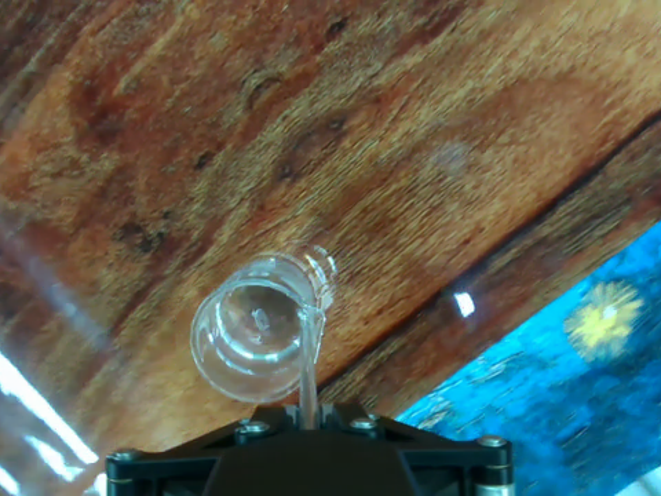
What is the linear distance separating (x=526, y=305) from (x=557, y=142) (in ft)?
0.420

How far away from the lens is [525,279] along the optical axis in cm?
49.7

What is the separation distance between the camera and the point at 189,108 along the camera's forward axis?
1.678 feet

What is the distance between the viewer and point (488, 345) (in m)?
0.510

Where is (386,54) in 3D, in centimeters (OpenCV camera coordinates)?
(4.3, -14.8, 48.2)

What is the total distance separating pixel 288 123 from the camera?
1.646 ft

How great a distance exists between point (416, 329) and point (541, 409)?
120mm

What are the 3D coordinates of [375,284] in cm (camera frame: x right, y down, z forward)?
(3.7, 3.0, 51.5)

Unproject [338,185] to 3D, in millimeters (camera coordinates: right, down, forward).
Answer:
(6, -51, 505)

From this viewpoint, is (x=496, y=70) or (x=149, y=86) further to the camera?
(x=149, y=86)

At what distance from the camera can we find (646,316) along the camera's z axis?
0.490 metres

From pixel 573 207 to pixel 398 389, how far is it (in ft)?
0.665

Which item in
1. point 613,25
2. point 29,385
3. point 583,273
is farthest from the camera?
point 29,385

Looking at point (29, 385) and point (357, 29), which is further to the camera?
point (29, 385)

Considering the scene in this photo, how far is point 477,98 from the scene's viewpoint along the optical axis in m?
0.478

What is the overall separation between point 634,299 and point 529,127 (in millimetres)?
156

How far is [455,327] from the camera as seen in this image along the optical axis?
512 mm

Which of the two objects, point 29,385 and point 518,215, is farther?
point 29,385

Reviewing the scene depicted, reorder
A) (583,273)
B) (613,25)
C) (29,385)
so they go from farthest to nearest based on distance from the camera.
(29,385) > (583,273) > (613,25)

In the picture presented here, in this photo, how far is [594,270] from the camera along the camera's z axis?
0.489m

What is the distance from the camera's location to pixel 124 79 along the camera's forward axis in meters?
0.515

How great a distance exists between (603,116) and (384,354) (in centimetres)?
25.0

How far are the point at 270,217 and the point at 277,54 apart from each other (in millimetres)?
129
